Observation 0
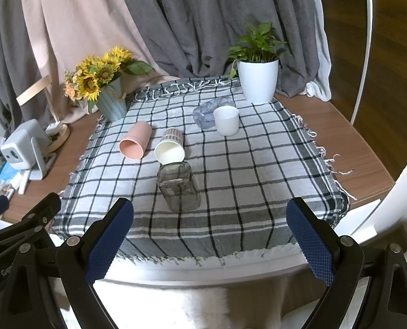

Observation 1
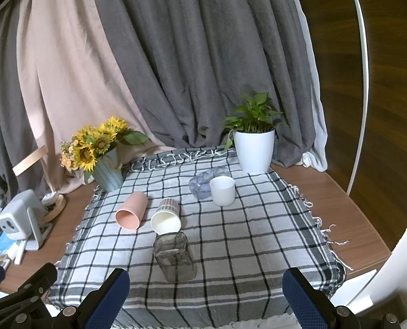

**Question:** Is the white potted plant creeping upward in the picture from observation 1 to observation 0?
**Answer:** Yes.

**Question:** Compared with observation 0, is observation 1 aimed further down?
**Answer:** No.

